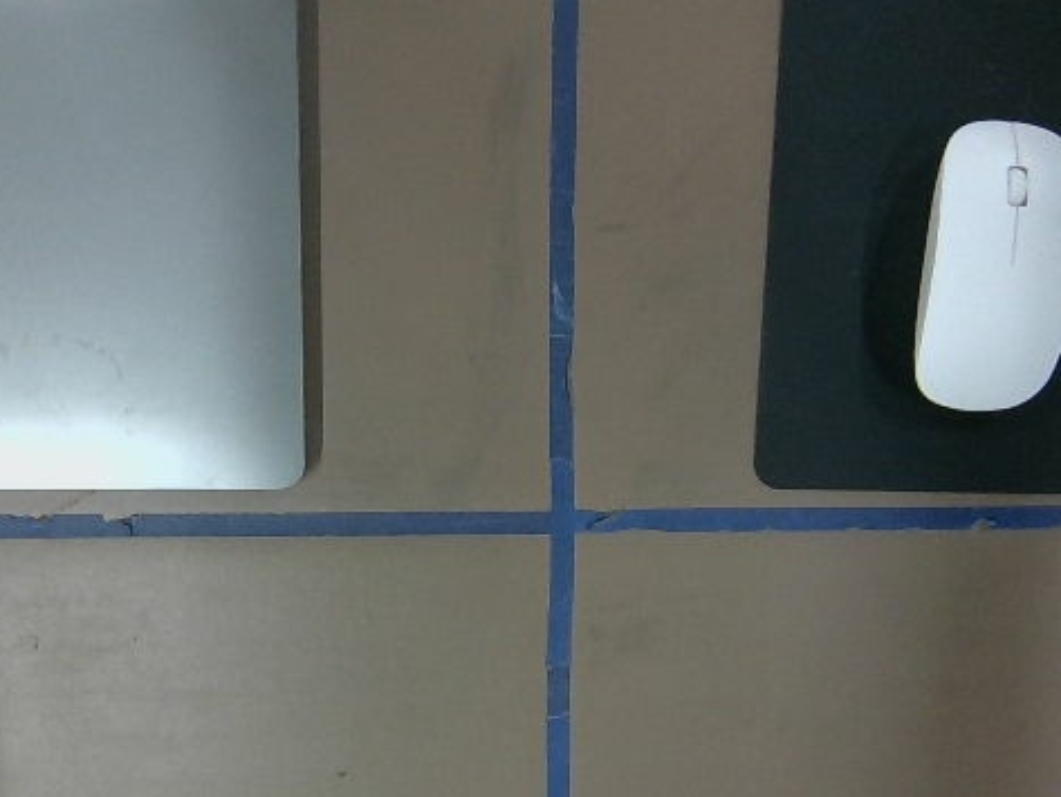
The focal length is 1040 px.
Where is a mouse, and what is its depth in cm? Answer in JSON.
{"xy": [1006, 212], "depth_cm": 39.3}
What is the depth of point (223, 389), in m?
0.42
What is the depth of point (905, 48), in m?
0.41
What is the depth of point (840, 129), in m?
0.41
